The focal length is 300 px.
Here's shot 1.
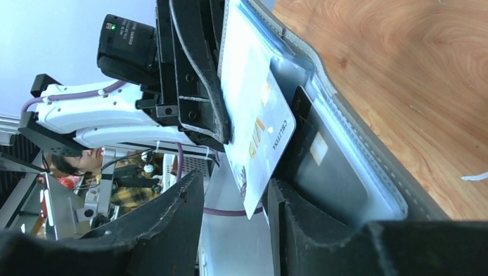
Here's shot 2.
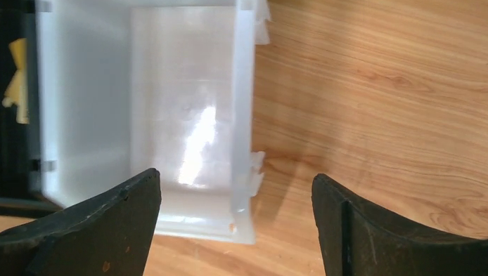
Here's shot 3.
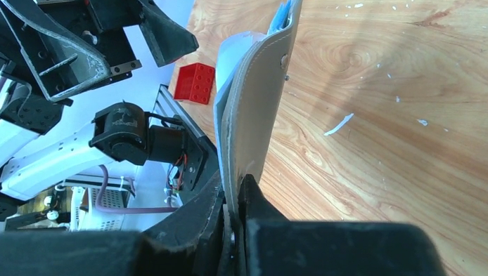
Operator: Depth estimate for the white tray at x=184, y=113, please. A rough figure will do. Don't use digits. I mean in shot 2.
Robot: twenty-four centimetres
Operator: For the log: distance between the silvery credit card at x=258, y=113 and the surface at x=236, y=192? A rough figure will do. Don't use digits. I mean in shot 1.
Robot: fifty-four centimetres
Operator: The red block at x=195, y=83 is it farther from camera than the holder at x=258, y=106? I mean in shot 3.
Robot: yes
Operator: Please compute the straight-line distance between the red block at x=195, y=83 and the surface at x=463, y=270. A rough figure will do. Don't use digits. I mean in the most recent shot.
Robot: forty-two centimetres
